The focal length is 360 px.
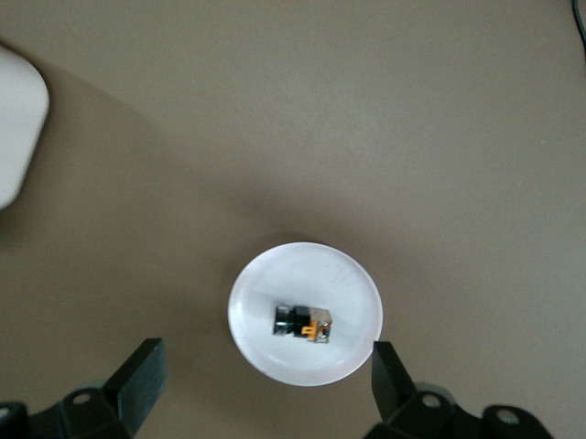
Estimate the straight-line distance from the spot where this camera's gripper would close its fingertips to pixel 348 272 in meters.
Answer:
0.274

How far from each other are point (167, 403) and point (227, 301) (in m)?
0.177

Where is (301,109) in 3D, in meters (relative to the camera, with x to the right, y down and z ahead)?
(0.007, -0.128, 0.405)

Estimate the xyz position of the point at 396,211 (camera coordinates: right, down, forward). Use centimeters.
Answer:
(11.9, -1.1, 41.4)

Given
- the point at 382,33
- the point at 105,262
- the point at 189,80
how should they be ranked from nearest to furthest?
the point at 382,33, the point at 189,80, the point at 105,262

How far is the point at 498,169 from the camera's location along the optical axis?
39.6 cm

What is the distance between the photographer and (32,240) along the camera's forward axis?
0.463 m

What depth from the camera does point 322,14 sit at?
1.267 ft

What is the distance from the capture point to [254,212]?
1.411ft

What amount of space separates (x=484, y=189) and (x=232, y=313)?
0.331 metres

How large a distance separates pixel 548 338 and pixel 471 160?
237mm

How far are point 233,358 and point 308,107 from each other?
33.1cm

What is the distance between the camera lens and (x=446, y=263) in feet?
1.376

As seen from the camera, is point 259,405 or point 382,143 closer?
point 382,143

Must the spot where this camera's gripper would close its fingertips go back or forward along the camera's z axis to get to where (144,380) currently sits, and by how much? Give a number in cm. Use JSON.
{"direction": "back", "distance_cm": 3.5}

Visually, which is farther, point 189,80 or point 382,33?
point 189,80

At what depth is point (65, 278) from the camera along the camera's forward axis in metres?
0.468

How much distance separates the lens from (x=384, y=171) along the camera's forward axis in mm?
408

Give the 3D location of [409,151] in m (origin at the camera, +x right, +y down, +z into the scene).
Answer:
(0.130, -0.080, 0.402)

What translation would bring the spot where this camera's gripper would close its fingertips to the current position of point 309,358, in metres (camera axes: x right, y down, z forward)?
(0.029, 0.115, 0.285)

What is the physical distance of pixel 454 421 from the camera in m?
0.100

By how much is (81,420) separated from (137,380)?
0.087 ft

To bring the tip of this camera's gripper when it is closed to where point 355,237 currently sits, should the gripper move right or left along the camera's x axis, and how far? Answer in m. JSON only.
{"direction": "right", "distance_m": 0.083}

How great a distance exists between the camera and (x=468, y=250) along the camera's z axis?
1.359ft

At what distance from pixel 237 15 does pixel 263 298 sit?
0.332m

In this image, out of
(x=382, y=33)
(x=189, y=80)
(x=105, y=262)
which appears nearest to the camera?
(x=382, y=33)
